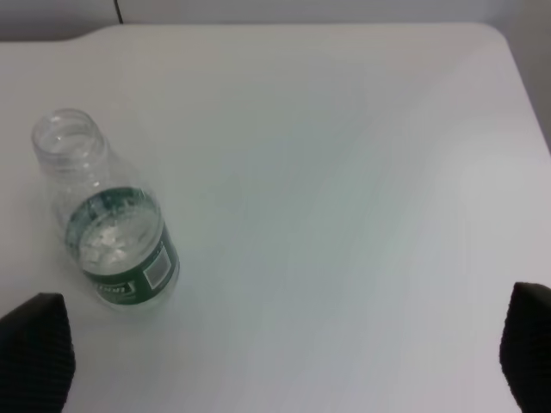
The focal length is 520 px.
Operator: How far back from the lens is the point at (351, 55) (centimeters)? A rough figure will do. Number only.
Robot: 50
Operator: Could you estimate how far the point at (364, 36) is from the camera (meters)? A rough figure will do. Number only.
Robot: 0.52
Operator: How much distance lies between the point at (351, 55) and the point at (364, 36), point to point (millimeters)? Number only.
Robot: 32
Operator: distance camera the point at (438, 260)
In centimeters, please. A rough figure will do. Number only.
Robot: 39
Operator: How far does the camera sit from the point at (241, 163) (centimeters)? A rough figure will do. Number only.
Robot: 43
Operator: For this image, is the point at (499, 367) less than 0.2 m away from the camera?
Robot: No
